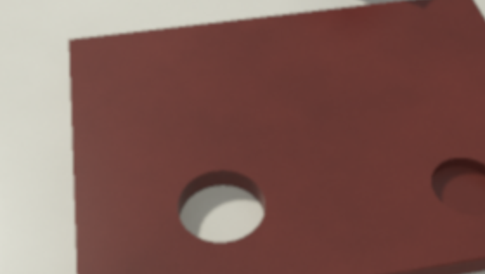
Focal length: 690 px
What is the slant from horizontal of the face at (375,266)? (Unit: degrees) 2
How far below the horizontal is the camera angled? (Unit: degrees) 49
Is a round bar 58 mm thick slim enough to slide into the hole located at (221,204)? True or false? false
